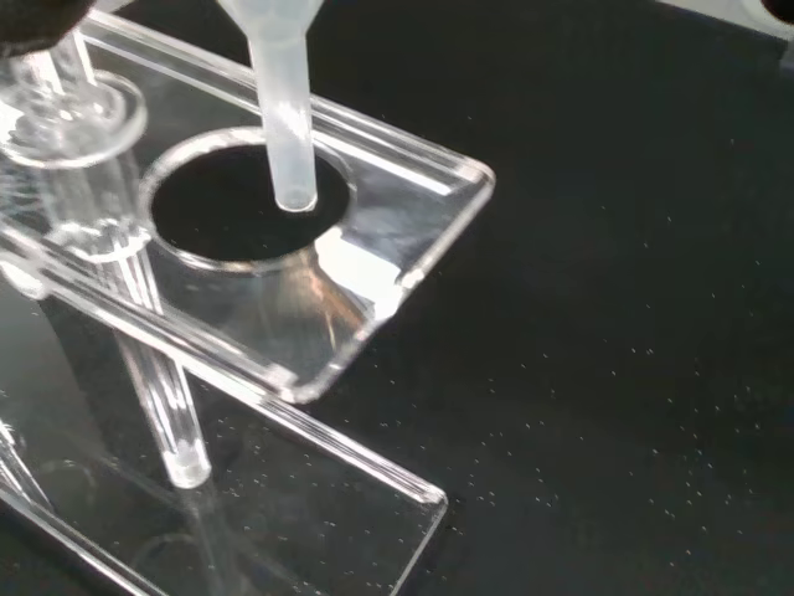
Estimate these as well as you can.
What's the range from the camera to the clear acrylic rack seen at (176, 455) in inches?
12.4 inches
